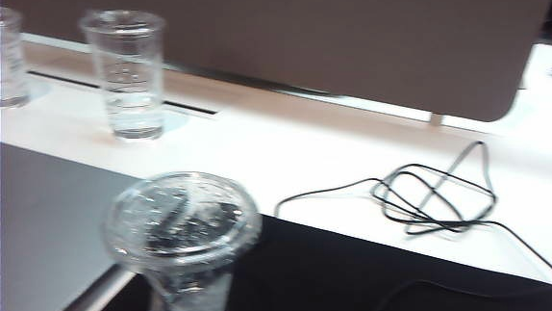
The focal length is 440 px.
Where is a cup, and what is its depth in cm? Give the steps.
Position in the image: (125, 38)
Opposite edges: (120, 138), (122, 11)
Span in the image = √((122 − 120)² + (138 − 11)²) = 127 px
Actual span ≈ 15.6 cm
Depth = focal length × actual span / span in the image = 440 × 15.6 / 127 = 54.0 cm
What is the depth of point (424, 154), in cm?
60.5
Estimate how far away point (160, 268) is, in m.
0.233
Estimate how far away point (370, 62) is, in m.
0.670
